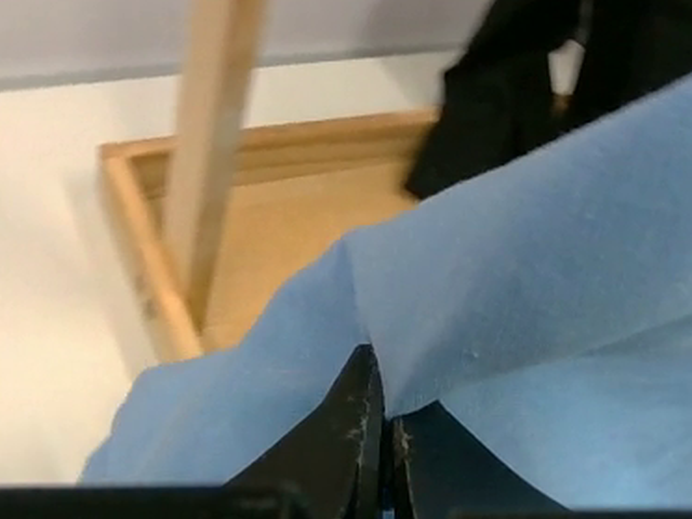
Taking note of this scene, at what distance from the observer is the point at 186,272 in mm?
437

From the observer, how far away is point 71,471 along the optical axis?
16.34 inches

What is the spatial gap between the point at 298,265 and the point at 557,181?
0.402 m

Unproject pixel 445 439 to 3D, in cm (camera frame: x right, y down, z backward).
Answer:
(1.3, 2.4, -9.4)

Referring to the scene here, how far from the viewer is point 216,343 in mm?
487

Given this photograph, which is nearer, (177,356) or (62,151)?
(177,356)

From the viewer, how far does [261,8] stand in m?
0.308

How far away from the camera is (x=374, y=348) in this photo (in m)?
0.139

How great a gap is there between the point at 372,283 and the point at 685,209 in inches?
2.86

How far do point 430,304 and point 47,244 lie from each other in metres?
0.432

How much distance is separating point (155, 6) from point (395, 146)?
242mm

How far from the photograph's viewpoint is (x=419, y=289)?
146 mm

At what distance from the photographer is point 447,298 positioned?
0.144 metres

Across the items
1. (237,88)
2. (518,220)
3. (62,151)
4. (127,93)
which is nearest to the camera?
(518,220)

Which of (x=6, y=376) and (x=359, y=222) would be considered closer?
(x=6, y=376)

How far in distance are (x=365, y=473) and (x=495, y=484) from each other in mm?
15

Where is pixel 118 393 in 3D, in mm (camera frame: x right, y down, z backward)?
(-140, 83, -452)

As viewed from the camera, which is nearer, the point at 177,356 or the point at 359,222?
the point at 177,356

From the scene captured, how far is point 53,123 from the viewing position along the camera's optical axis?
0.590 meters

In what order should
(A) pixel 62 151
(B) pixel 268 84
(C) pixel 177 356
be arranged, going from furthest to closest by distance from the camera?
(B) pixel 268 84 → (A) pixel 62 151 → (C) pixel 177 356

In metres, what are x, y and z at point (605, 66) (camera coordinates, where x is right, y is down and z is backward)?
(0.232, -0.173, -0.640)

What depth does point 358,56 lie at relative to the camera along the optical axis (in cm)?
79.2

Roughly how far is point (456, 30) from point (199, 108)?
0.554 metres
